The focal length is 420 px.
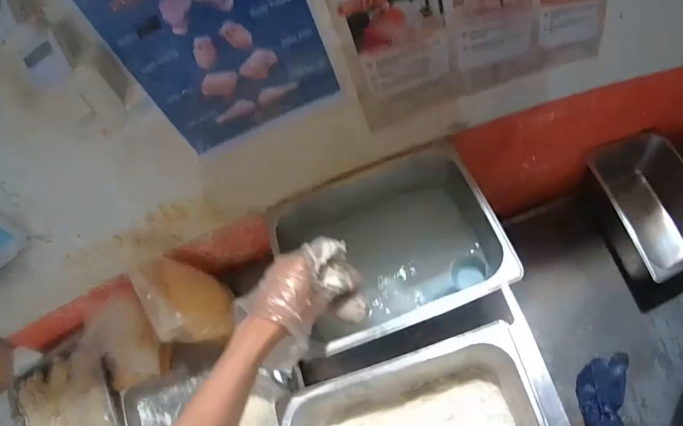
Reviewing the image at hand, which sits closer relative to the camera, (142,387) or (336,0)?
(336,0)

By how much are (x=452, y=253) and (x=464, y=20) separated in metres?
0.36

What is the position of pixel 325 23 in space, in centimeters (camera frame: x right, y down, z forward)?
(-2.0, -21.9, 45.0)

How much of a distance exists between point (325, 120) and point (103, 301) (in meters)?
0.51

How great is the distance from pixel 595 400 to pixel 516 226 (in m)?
0.41

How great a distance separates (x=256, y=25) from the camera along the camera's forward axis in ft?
1.40

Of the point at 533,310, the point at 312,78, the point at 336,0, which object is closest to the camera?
the point at 336,0

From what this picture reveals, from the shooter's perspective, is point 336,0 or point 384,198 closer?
point 336,0

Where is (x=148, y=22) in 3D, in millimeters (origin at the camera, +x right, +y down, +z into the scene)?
(-200, -203, 373)

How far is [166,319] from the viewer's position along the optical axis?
58.9 cm

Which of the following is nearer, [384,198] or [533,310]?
[384,198]

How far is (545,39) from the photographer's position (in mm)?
530

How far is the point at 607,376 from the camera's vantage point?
642mm

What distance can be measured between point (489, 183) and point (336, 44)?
44.0 centimetres

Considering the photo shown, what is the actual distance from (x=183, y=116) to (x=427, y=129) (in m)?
0.36

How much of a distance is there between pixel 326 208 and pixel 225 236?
178mm

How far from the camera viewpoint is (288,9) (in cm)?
42.3

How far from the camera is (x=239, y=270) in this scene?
76.5 cm

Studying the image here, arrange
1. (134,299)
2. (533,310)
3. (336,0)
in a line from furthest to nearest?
(533,310) > (134,299) > (336,0)

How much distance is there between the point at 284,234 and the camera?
69.4 cm

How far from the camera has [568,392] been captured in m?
0.69

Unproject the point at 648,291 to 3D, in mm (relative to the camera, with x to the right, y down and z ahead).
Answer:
(672, 151, 733)

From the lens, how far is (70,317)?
2.237 feet
